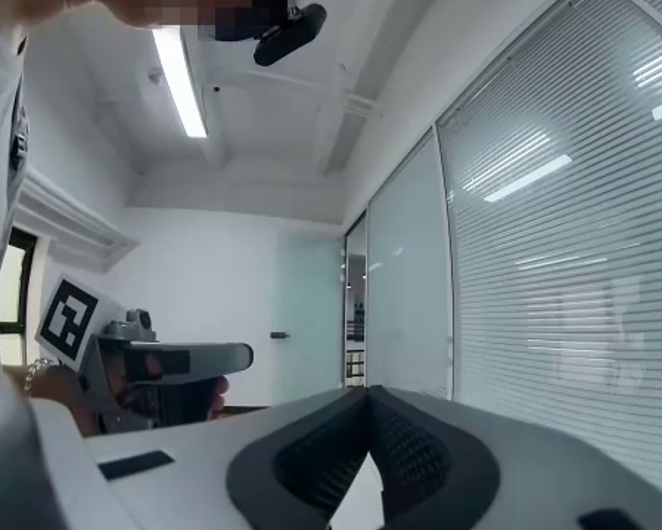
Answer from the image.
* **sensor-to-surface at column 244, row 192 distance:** 288 cm
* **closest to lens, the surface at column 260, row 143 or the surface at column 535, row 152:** the surface at column 535, row 152
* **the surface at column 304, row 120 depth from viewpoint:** 239 cm
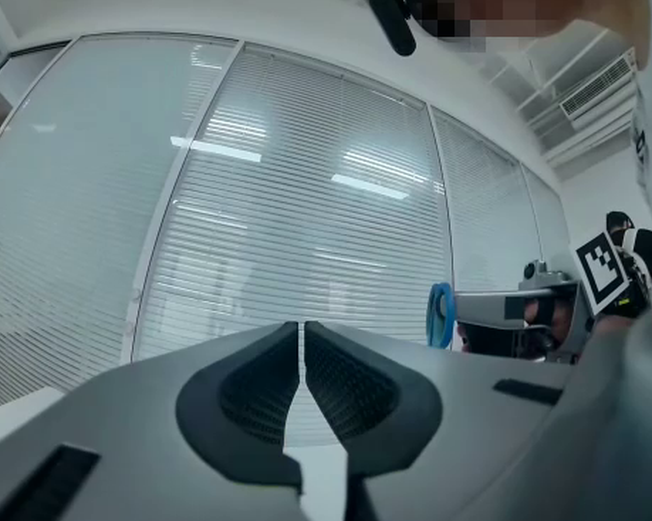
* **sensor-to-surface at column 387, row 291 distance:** 75 cm
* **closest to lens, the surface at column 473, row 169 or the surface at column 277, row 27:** the surface at column 277, row 27
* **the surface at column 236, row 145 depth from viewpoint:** 62 cm
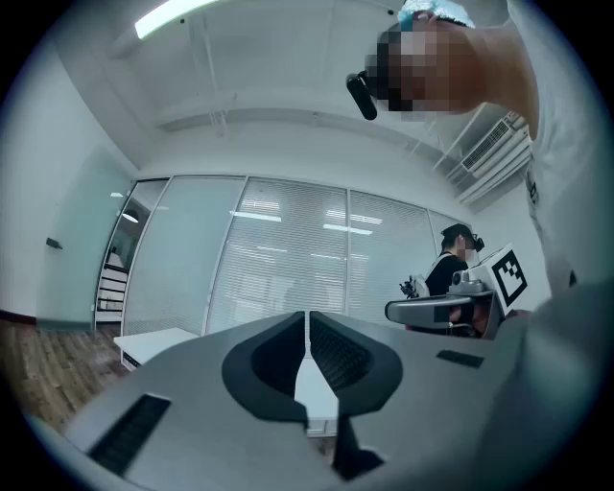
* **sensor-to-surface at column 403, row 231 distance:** 133 cm
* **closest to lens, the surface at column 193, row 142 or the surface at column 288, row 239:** the surface at column 288, row 239
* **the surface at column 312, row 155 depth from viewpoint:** 153 cm
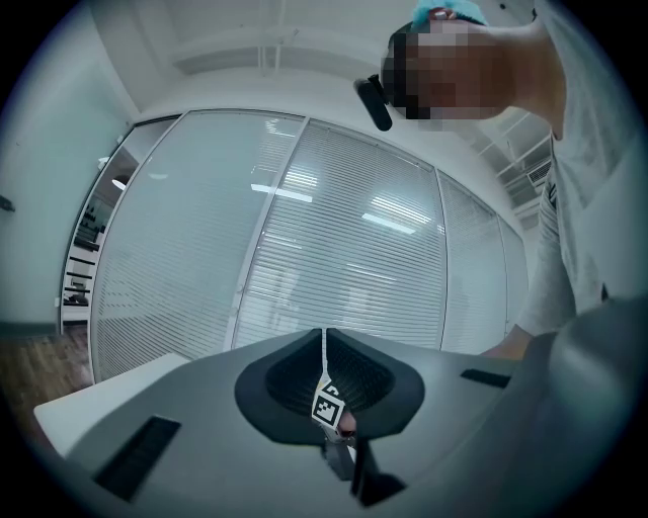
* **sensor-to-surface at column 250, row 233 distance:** 62 cm
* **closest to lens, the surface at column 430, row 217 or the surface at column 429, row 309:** the surface at column 429, row 309
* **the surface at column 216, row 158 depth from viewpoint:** 66 cm
